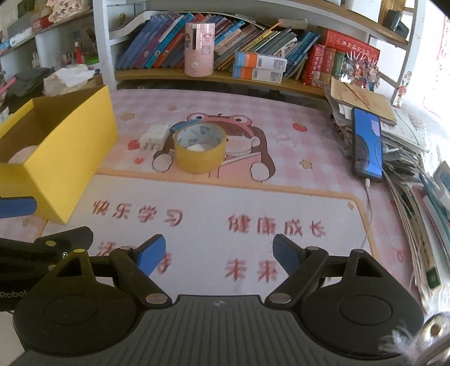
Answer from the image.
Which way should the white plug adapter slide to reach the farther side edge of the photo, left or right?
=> right
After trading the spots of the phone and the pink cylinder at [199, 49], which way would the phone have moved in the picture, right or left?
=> left
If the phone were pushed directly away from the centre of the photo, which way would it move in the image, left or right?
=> right
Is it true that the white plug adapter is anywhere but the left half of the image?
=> no
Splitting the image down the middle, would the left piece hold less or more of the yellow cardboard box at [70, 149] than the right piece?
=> more
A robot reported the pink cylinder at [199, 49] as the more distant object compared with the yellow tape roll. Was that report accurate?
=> yes
